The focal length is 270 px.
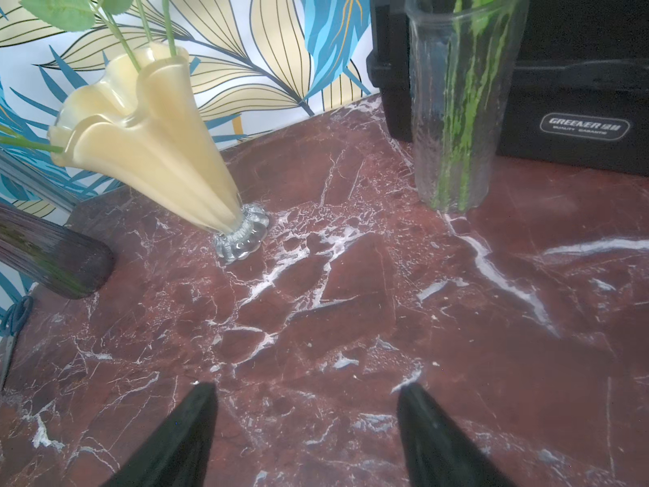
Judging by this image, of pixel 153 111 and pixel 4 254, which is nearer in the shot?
pixel 153 111

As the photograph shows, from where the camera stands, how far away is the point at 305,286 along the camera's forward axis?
1.114ft

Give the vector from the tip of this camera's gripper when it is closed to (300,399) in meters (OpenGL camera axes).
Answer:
(-0.019, -0.098, -0.183)

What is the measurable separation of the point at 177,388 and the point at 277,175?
32.0 centimetres

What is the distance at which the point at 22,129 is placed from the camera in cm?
51.4

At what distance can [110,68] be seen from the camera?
0.266 m

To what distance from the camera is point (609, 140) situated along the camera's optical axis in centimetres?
27.2

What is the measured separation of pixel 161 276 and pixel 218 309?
14.1cm

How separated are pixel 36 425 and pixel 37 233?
0.255 m

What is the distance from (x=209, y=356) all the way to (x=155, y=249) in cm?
23.4

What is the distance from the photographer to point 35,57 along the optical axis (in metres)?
0.421

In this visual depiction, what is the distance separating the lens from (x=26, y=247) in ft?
1.211

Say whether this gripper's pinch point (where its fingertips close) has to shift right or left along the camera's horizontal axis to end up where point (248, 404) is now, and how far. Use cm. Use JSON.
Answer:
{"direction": "left", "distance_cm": 7.6}

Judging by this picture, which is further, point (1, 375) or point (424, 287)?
point (1, 375)

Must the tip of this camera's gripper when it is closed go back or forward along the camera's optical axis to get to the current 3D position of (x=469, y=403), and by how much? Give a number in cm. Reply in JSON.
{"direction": "forward", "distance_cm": 14.6}

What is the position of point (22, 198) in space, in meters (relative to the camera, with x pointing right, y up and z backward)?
(-0.713, 0.099, -0.588)

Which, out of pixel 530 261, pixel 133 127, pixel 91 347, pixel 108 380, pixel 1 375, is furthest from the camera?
pixel 1 375

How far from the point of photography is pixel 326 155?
1.461 ft

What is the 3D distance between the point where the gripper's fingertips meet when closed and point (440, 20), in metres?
0.214

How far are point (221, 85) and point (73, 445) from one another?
1.801ft

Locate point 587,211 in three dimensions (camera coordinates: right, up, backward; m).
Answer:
(0.257, 0.029, -0.289)

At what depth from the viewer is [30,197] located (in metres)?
0.605

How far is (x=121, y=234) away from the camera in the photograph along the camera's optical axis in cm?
51.6

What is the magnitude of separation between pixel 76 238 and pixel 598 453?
66.0 centimetres

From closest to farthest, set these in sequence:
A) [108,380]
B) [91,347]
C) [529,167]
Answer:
1. [529,167]
2. [108,380]
3. [91,347]

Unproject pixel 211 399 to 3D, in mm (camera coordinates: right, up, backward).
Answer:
(-39, -50, -92)

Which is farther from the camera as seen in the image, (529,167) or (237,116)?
(237,116)
